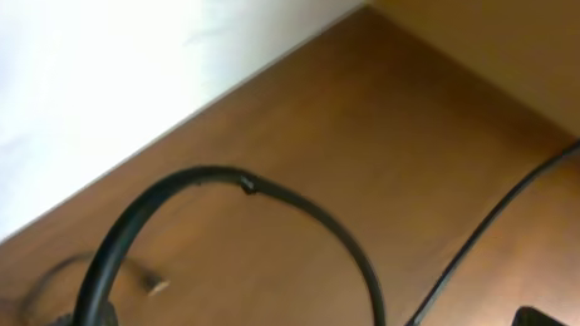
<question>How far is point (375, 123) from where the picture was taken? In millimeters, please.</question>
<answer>I'd say 670 millimeters.</answer>
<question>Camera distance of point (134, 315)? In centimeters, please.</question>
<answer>The depth is 46.3 centimeters.</answer>
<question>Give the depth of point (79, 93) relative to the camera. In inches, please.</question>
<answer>Roughly 17.8 inches from the viewpoint.</answer>
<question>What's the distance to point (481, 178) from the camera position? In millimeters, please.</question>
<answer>It's about 627 millimeters away.</answer>
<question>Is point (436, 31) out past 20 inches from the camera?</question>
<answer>Yes.</answer>
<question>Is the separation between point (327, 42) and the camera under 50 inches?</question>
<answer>Yes.</answer>
